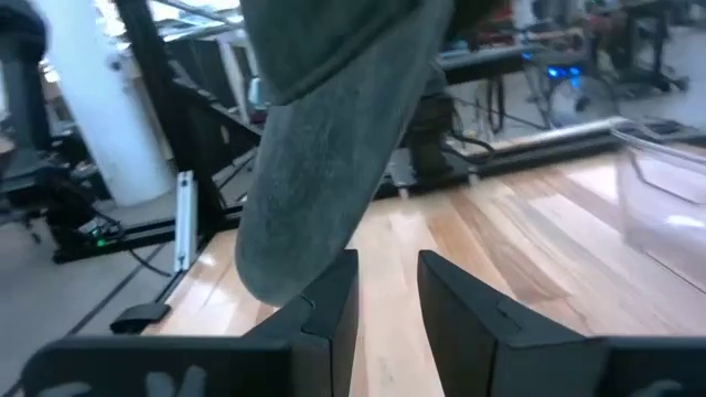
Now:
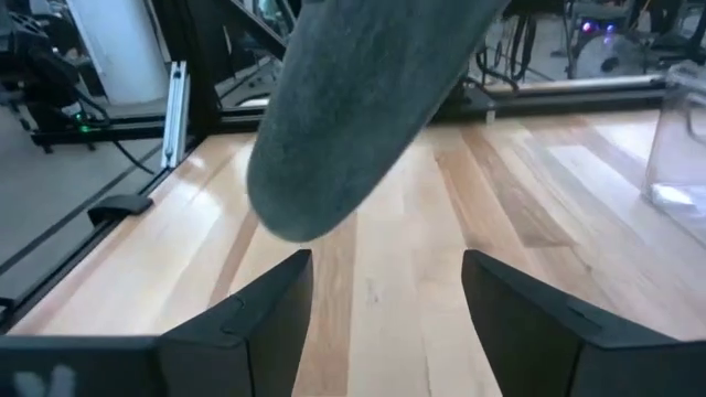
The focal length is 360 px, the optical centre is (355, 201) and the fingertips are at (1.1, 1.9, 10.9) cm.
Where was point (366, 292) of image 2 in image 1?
[380, 372]
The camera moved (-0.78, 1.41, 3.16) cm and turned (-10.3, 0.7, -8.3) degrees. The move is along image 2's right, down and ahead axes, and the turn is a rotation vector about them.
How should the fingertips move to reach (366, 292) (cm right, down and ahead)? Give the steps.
Match in image 1: (380, 372)
Lens distortion: small
Corrected for the turn = (380, 372) rotated by (10.3, -0.7, 8.3) degrees = (355, 300)
Shift in x = 355 - 366 = -11 px
Pixels from centre = 355 - 355 = 0 px
Depth = (focal length * move right - pixels from centre * move ahead) / shift = (360 * (-0.78) - 0 * 3.16) / (-11) = (-280.8 - 0) / (-11) = -280.8 / (-11) = 25.5 cm
Right of the camera = (x - centre x) * depth / focal length = (366 - 355) * 25.5 / 360 = 0.8 cm
Down from the camera = (y - centre y) * depth / focal length = (292 - 201) * 25.5 / 360 = 6.4 cm
From the fingertips = (right, down, depth) - fingertips = (0.8, 6.4, 25.5) - (1.1, 1.9, 10.9) = (-0.3, 4.5, 14.6) cm
Between the fingers? no
